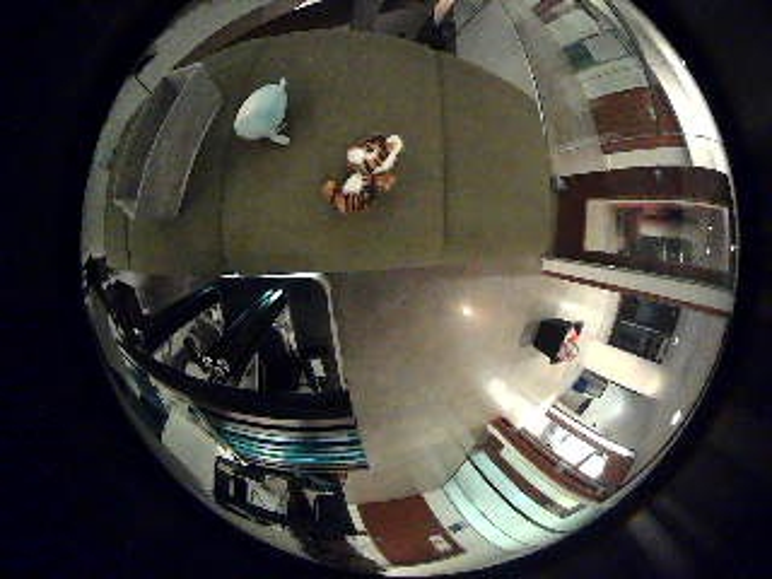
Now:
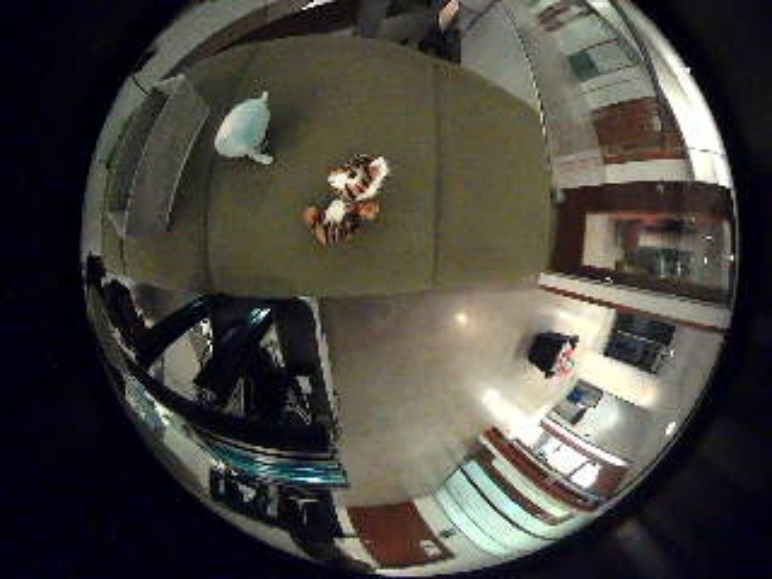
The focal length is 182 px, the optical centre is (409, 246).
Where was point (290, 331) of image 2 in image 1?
[304, 311]
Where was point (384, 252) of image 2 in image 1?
[398, 225]
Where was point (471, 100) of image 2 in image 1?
[473, 87]
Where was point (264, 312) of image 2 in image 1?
[277, 293]
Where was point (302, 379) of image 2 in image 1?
[314, 362]
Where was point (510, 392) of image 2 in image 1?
[516, 379]
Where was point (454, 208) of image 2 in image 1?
[461, 186]
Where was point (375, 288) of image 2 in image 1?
[389, 261]
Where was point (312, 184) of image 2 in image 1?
[328, 162]
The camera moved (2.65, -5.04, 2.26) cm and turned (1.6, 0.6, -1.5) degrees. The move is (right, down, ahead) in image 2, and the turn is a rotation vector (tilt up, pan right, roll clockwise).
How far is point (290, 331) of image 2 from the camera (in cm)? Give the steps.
In image 1: (304, 311)
Lens distortion: too large to triangulate
Estimated depth ~ 44.0 cm
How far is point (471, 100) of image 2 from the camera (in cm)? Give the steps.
In image 1: (473, 87)
Lens distortion: too large to triangulate
Estimated depth ~ 46.8 cm
